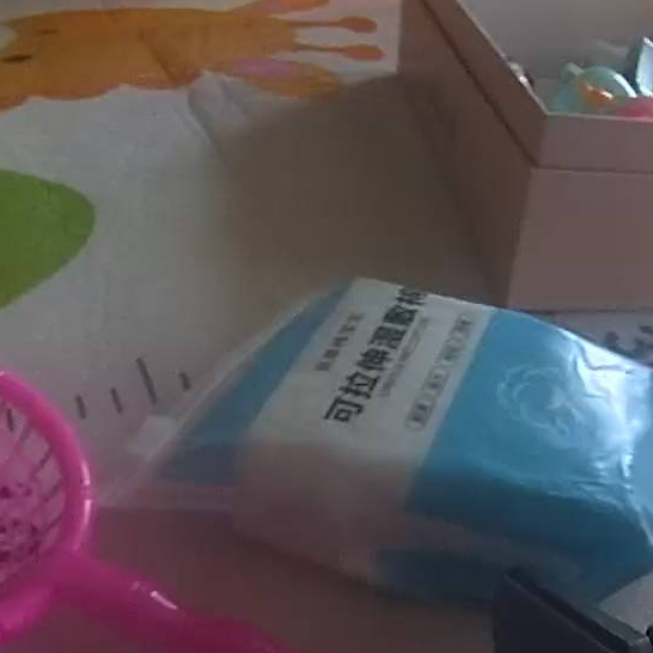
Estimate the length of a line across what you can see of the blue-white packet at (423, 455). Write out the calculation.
Real span ~ 6.7 cm
Edge pixels: (382, 585), (472, 303)
Span in the image = sqrt((472 - 382)**2 + (585 - 303)**2) = 296 px
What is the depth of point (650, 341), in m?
0.264
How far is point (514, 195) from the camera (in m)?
0.260
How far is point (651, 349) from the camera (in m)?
0.262
